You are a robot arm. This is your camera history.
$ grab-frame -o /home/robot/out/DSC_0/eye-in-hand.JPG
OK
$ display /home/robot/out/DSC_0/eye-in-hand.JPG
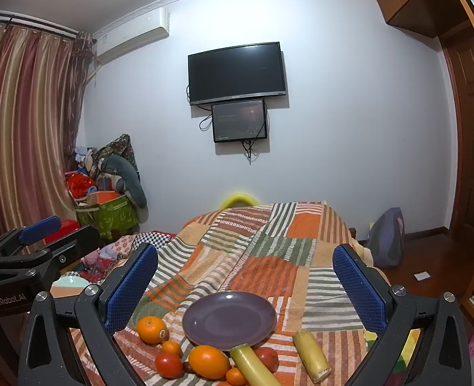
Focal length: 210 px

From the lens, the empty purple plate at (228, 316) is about 40 cm away.
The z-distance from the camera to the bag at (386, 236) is 123 cm.
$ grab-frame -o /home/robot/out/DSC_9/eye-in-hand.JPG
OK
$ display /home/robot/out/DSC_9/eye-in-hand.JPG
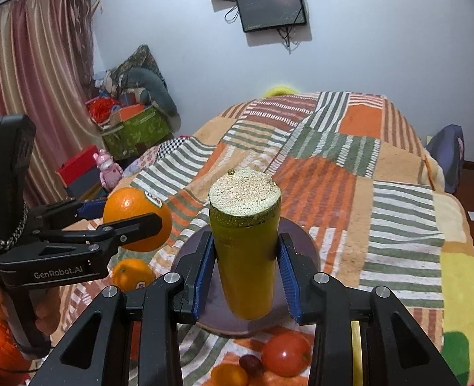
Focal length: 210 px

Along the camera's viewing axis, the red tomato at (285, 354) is 14 cm out.
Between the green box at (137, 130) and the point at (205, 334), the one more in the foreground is the point at (205, 334).
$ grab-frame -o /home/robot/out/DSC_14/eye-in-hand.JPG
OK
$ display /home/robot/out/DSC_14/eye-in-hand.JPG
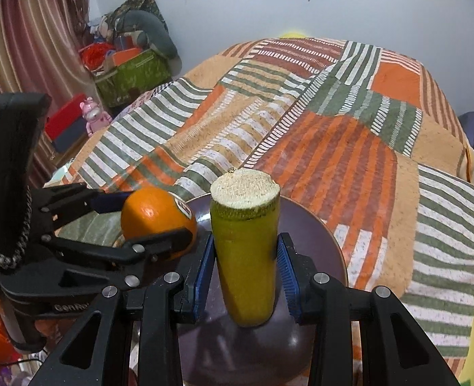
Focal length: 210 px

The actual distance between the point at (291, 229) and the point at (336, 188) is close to 7 cm.
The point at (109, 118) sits 82 cm from the camera.
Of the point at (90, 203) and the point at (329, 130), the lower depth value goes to the point at (90, 203).
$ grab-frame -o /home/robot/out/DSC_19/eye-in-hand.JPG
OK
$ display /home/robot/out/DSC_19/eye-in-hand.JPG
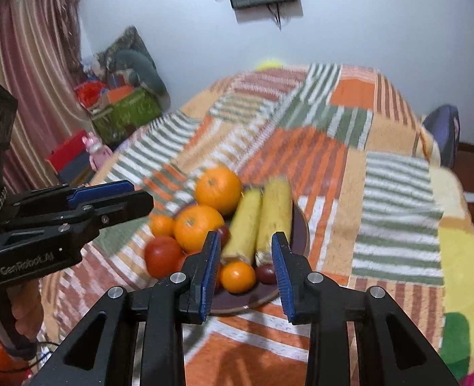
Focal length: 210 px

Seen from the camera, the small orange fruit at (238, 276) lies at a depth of 19 cm.
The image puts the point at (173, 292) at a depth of 7 cm.
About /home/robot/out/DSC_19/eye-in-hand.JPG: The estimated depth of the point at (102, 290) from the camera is 22 cm.
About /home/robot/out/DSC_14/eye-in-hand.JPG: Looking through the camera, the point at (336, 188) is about 21 cm away.
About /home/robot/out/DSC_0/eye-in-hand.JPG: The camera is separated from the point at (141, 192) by 170 cm.
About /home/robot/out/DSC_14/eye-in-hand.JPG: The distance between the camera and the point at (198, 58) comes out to 129 cm.
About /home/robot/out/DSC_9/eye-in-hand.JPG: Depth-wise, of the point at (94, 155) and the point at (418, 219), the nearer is the point at (418, 219).
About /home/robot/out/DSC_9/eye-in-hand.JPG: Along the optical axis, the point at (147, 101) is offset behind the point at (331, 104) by 89 cm.
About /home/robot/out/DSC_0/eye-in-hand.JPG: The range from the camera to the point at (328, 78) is 131 cm.
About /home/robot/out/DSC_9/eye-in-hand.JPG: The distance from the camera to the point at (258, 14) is 89 cm.
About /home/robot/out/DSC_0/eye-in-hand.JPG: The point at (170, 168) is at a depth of 170 cm.
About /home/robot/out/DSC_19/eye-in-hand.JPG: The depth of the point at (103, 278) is 24 cm.
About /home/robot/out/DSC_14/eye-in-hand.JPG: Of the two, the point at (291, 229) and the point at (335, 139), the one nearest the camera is the point at (291, 229).
